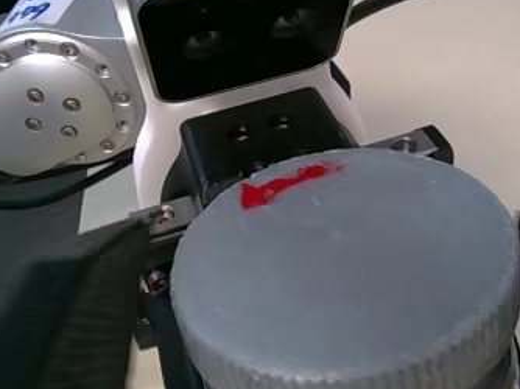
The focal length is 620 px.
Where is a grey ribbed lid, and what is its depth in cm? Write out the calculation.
Position in the image: (352, 301)
Edges: (172, 288), (519, 288)
Span in pixels = 519 - 172 = 347 px
Real span: about 4.6 cm
Depth = focal length * real span / span in pixels = 620 * 4.6 / 347 = 8.2 cm
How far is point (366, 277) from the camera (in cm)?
8.1
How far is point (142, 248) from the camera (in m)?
0.099
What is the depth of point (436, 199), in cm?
9.2
